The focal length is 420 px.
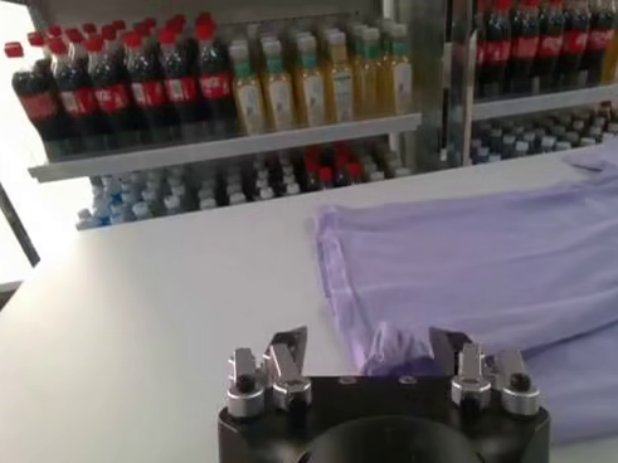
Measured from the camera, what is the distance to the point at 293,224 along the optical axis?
17.20 inches

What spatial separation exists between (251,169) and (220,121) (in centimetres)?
25.2

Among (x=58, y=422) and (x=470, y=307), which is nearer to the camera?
(x=58, y=422)

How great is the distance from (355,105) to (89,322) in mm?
815

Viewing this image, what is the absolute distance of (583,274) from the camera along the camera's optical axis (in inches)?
12.39

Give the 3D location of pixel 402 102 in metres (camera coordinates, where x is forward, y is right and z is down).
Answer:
(0.997, 0.227, -0.312)

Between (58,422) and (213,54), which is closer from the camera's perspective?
(58,422)

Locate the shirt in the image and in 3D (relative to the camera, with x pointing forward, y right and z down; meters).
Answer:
(570, 264), at (0.327, 0.218, 0.028)

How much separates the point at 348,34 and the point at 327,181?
35.2 centimetres

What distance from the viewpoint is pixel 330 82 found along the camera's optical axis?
0.963 metres

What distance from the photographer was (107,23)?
1134 millimetres

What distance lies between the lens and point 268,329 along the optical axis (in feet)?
1.010

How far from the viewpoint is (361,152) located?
120.6 cm

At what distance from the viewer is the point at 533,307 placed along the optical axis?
0.287m

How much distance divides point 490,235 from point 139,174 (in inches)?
41.81

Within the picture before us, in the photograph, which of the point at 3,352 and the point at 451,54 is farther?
the point at 451,54

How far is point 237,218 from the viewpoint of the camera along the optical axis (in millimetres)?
461

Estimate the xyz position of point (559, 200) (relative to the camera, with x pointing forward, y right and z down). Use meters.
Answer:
(0.416, 0.264, -0.032)
